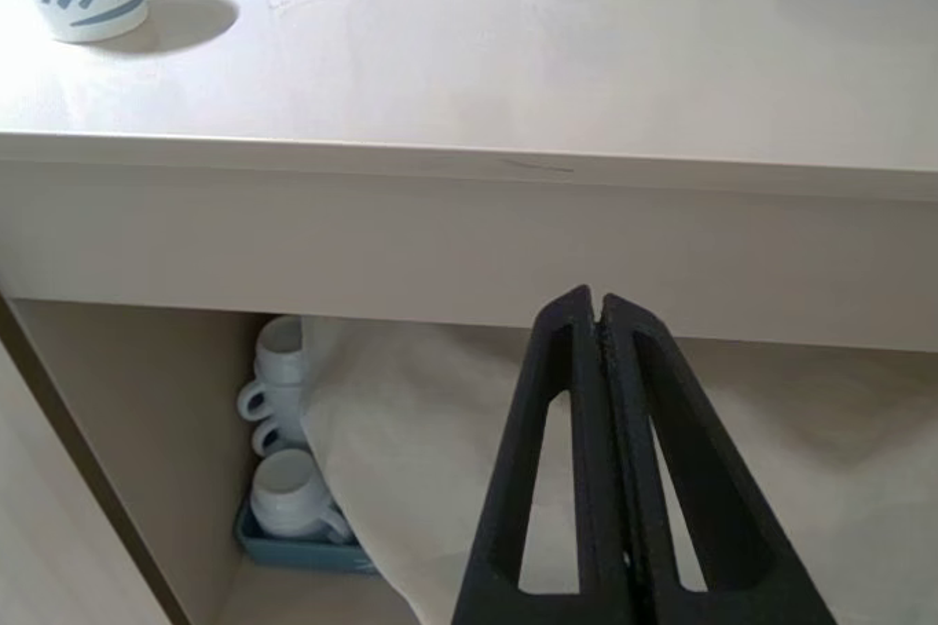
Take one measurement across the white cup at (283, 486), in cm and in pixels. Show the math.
Physical size ~ 7.9 cm
Opposite edges: (268, 457), (310, 539)
Size in pixels = sqrt((310 - 268)**2 + (539 - 457)**2) = 92 px
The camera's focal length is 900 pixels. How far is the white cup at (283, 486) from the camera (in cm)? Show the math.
Distance from the camera = focal length * physical size / size in pixels = 900 * 7.9 / 92 = 77.3 cm
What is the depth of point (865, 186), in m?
0.357
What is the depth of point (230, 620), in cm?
75.9
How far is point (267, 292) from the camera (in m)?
0.446
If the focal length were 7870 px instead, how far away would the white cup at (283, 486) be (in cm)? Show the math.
Distance from the camera = focal length * physical size / size in pixels = 7870 * 7.9 / 92 = 675.8 cm
